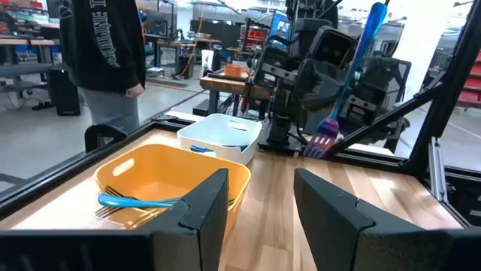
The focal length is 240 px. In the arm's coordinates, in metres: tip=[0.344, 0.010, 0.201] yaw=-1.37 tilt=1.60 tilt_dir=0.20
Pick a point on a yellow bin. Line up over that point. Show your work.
Yellow bin: at (158, 172)
Going straight down, the gripper lands: below the picture
Gap right in the picture ≈ -0.145 m
Gap up in the picture ≈ 0.309 m
Picture right, in the arm's axes = (cos(yaw), sin(yaw)) = (cos(-1.37), sin(-1.37)) = (0.199, -0.980)
Picture up, in the arm's axes = (-sin(yaw), cos(yaw)) = (0.980, 0.199)
Move = gap right × picture right + gap up × picture up = -0.145 × (0.199, -0.980) + 0.309 × (0.980, 0.199) = (0.274, 0.204) m
Goal = tip + move = (0.344, 0.010) + (0.274, 0.204) = (0.618, 0.214) m
Length of the move = √(0.274² + 0.204²) = 0.342 m
Lined up to begin with (within 0.02 m)? 0.342 ≥ 0.02, so no
